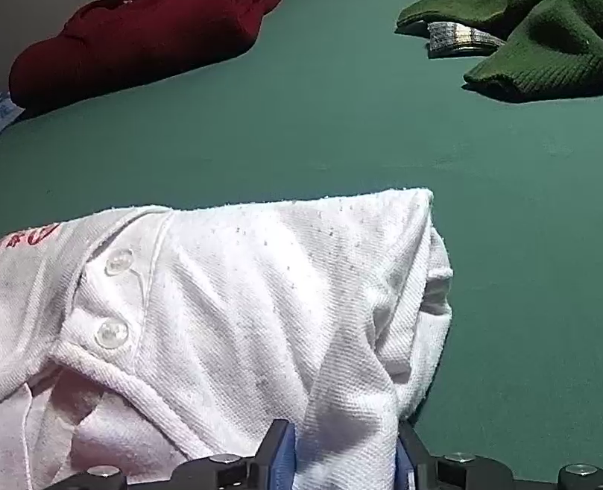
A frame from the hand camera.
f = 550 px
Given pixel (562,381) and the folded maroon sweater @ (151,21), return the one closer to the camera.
pixel (562,381)
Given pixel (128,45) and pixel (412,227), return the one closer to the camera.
pixel (412,227)
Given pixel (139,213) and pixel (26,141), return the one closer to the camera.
pixel (139,213)
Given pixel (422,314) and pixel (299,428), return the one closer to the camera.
pixel (299,428)
